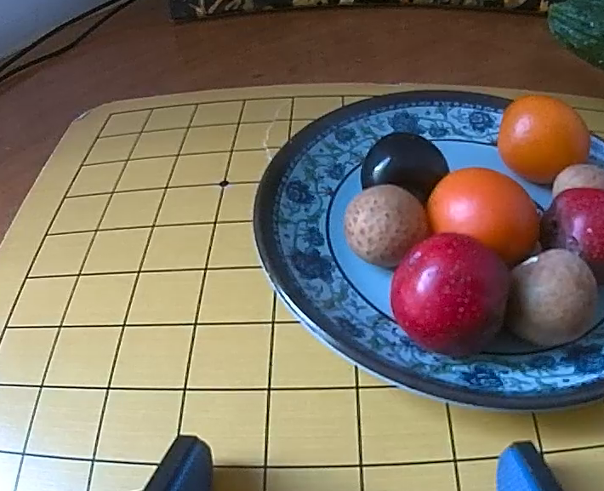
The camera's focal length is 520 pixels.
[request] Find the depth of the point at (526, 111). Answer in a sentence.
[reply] Measured from the camera, the point at (526, 111) is 16.9 cm away.
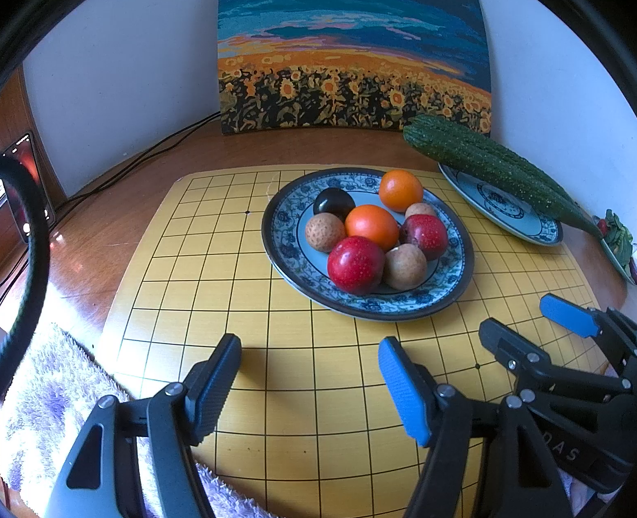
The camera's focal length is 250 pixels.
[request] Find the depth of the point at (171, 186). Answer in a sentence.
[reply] Measured from the camera, the point at (171, 186) is 23.3 cm away.
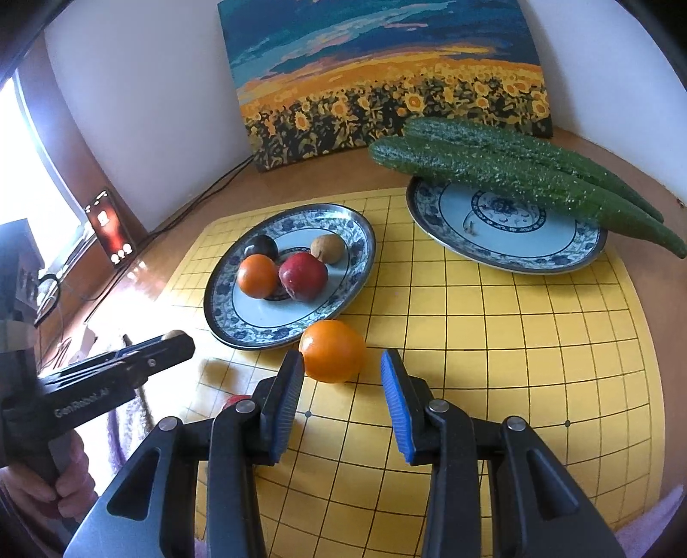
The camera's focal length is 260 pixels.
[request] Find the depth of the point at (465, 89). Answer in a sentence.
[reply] Measured from the camera, the point at (465, 89) is 26.2 cm away.
